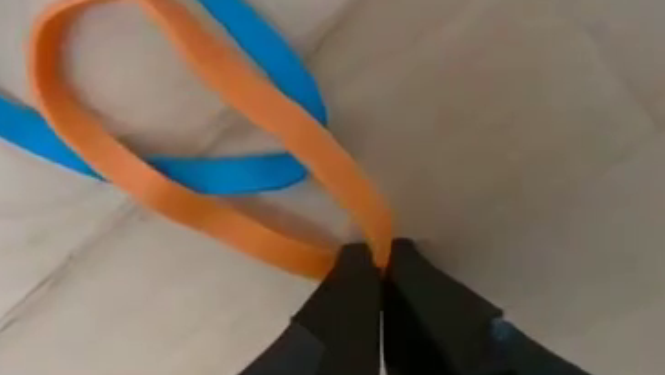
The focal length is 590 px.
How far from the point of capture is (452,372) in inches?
2.56

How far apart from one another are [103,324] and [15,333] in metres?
0.021

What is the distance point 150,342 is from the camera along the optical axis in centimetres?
11.4

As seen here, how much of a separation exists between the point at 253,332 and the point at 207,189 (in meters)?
0.031

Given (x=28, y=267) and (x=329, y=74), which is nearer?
(x=329, y=74)

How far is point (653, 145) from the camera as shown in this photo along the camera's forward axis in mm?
83

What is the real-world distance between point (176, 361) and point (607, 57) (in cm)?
9.2

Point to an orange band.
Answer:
(192,117)

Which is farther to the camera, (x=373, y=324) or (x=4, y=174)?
(x=4, y=174)

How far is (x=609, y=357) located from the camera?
0.101 metres

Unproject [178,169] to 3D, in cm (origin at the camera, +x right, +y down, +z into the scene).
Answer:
(-2.4, -0.3, 9.2)

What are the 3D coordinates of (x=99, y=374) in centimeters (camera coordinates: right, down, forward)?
(-4.8, 3.8, 12.0)

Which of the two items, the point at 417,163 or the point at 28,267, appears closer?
the point at 417,163

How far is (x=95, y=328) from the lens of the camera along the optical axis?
0.376 feet

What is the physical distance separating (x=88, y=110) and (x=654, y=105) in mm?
83

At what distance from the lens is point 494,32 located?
0.259 ft

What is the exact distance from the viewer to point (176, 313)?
11.0 centimetres

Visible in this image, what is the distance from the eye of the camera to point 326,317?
0.076m
